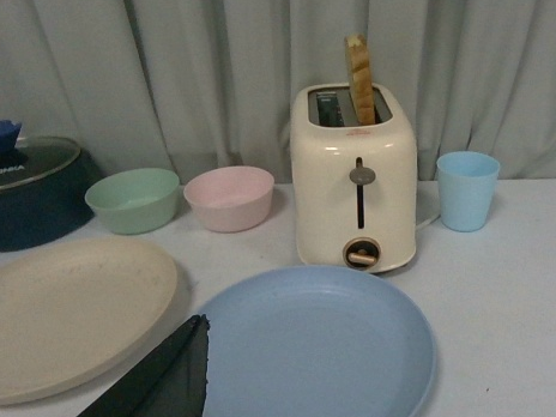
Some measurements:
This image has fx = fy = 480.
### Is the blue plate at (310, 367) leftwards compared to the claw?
yes

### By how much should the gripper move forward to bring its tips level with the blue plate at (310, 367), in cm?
about 21.7 centimeters

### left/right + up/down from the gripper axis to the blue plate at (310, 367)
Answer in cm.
left: 3.9 centimeters, down: 25.8 centimeters

